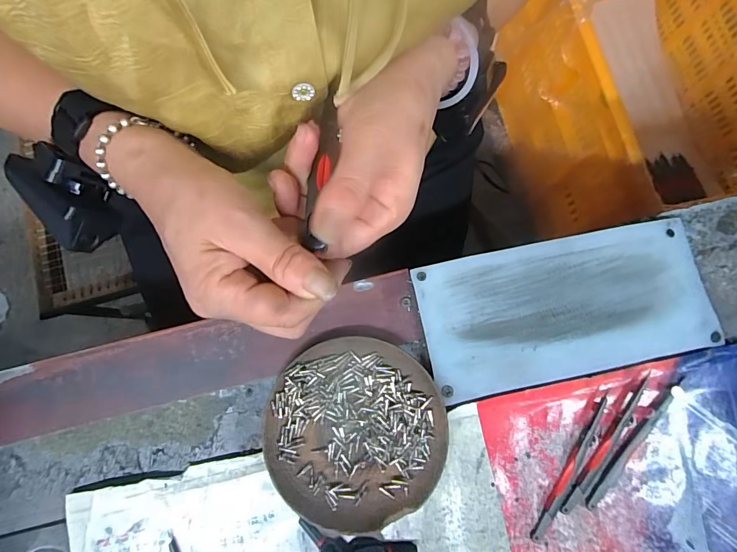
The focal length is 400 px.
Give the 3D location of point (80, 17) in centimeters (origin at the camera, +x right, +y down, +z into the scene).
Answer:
(-11.6, -10.4, 16.0)

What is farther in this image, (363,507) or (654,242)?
(654,242)

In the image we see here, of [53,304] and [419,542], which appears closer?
[419,542]

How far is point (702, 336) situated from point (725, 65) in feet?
2.064

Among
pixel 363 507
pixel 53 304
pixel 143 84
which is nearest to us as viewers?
pixel 143 84

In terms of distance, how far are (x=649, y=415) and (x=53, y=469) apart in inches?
15.76

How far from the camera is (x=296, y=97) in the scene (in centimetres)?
21.8

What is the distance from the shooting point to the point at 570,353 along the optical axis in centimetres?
27.9

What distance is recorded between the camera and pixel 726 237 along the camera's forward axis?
0.993ft

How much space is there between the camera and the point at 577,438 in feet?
0.901

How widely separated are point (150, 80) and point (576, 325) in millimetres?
288

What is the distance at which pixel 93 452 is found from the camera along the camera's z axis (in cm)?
26.4

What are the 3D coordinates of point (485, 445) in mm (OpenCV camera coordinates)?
(79, 114, 273)

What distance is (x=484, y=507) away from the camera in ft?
0.876

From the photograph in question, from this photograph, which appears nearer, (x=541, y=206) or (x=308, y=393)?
(x=308, y=393)

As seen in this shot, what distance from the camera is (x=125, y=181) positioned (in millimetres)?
213

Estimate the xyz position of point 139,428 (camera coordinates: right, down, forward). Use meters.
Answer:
(-0.154, 0.103, 0.267)

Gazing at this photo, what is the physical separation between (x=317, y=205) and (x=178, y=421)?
18.4 cm

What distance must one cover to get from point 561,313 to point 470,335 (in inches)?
2.54

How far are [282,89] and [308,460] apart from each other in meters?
0.223

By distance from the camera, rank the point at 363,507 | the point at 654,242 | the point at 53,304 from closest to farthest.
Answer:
the point at 363,507 → the point at 654,242 → the point at 53,304

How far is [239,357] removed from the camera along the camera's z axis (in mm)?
275

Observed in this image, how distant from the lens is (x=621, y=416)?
276mm
